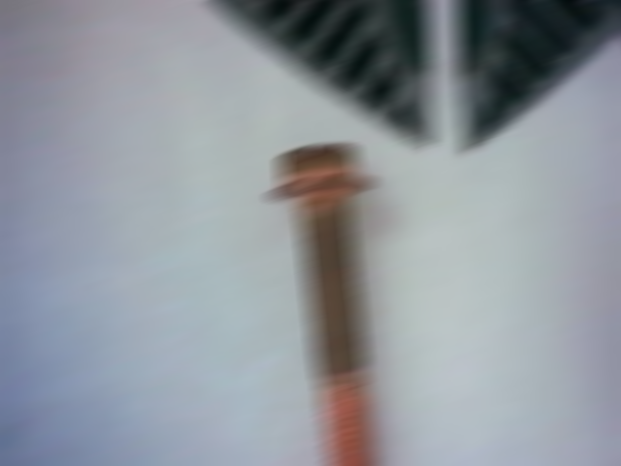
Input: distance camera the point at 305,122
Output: 7.6 inches
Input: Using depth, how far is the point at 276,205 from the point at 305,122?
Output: 1.5 inches
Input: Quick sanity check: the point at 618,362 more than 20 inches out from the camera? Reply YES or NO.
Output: NO
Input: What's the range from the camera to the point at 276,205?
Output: 7.8 inches
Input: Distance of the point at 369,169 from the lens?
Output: 7.6 inches
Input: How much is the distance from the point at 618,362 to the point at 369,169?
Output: 5.8 inches
